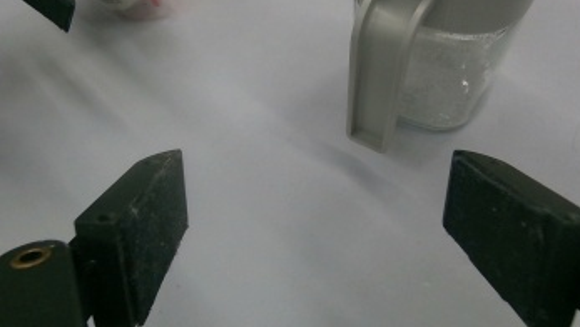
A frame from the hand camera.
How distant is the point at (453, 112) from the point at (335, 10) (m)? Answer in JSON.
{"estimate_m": 0.129}

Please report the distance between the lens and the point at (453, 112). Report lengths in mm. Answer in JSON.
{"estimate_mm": 190}

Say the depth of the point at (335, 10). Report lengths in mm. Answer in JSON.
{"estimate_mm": 269}

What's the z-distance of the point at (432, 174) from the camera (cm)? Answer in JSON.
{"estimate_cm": 18.6}

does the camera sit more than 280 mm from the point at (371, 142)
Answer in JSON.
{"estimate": false}

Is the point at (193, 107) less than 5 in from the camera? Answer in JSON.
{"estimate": false}

